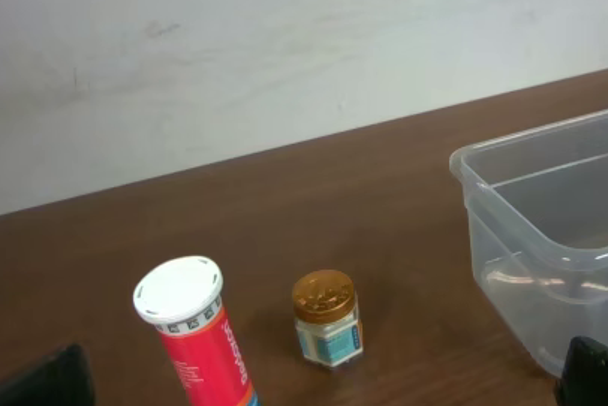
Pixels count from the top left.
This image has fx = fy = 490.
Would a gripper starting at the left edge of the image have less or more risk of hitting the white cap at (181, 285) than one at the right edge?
more

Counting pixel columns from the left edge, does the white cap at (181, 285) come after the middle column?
no

